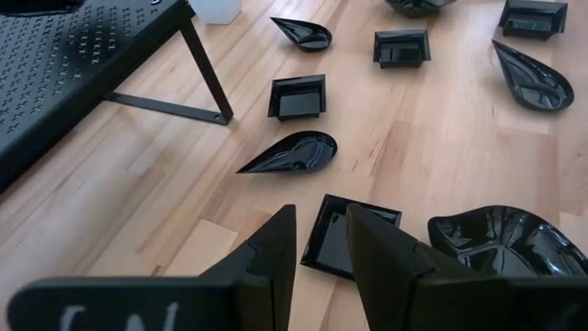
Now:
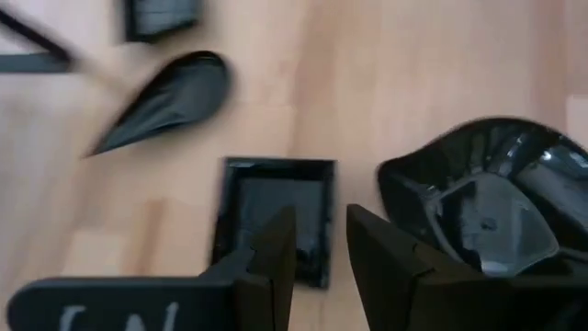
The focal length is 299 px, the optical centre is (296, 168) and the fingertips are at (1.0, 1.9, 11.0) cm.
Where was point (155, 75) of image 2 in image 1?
[282, 138]
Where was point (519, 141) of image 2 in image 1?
[521, 220]
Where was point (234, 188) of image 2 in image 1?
[327, 215]
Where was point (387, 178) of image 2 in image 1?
[433, 229]
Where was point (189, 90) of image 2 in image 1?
[305, 152]
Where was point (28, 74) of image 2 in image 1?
[200, 121]
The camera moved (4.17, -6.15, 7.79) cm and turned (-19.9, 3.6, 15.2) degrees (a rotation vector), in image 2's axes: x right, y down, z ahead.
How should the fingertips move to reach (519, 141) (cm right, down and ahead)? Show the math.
Match in image 1: (521, 220)
Lens distortion: small
With the camera's turn undone = (521, 220) rotated by (19.9, -3.6, -15.2) degrees = (492, 58)
Parallax in y = 58 − 141 = -83 px
Pixels from centre = 58 − 168 = -110 px
Depth = (focal length × move down − pixels from centre × move ahead) / parallax = (299 × (-6.15) − (-110) × 7.79) / (-83) = (-1838.85 − (-856.9)) / (-83) = -981.95 / (-83) = 11.8 cm
Right of the camera = (x − centre x) × depth / focal length = (519 − 296) × 11.8 / 299 = 8.8 cm
Down from the camera = (y − centre y) × depth / focal length = (141 − 168) × 11.8 / 299 = -1.1 cm
From the fingertips = (right, down, depth) − fingertips = (8.8, -1.1, 11.8) − (1.0, 1.9, 11.0) = (7.8, -3.0, 0.8) cm
Would the fingertips close on that exact spot? no
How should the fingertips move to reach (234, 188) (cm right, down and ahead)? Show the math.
Match in image 1: (327, 215)
Lens distortion: small
With the camera's turn undone = (327, 215) rotated by (19.9, -3.6, -15.2) degrees = (306, 104)
Parallax in y = 104 − 188 = -84 px
Pixels from centre = 104 − 168 = -64 px
Depth = (focal length × move down − pixels from centre × move ahead) / parallax = (299 × (-6.15) − (-64) × 7.79) / (-84) = (-1838.85 − (-498.56)) / (-84) = -1340.29 / (-84) = 16.0 cm
Right of the camera = (x − centre x) × depth / focal length = (234 − 296) × 16.0 / 299 = -3.3 cm
Down from the camera = (y − centre y) × depth / focal length = (188 − 168) × 16.0 / 299 = 1.1 cm
From the fingertips = (right, down, depth) − fingertips = (-3.3, 1.1, 16.0) − (1.0, 1.9, 11.0) = (-4.3, -0.8, 5.0) cm
Would the fingertips close on that exact spot? no
